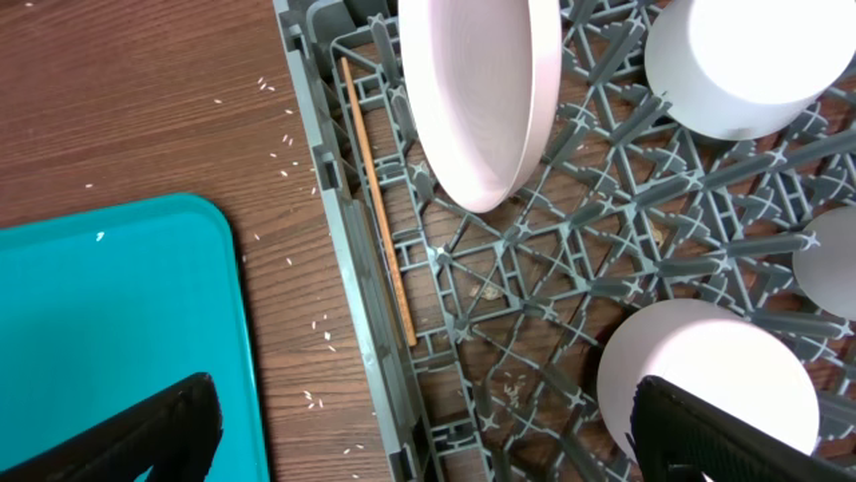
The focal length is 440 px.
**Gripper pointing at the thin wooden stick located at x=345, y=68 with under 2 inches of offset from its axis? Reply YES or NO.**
NO.

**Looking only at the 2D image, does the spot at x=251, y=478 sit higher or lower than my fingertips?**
Lower.

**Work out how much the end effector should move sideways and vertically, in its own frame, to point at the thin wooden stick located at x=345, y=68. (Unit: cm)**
6.7 centimetres to the left, 5.1 centimetres up.

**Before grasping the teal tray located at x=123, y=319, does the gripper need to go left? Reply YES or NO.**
YES.

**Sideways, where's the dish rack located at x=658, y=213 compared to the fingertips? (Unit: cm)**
17.6 centimetres to the right.

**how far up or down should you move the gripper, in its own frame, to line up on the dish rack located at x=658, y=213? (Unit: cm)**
4.7 centimetres down.

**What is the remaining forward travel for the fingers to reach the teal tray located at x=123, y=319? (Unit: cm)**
Approx. 23.7 centimetres.

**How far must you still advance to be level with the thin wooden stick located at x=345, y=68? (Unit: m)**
Approx. 0.311 metres.

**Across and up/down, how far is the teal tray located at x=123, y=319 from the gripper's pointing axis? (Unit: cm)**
26.3 centimetres to the left, 14.7 centimetres down.

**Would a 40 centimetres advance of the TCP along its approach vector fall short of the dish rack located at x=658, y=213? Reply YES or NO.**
NO.

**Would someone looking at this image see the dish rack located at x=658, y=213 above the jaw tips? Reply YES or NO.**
YES.

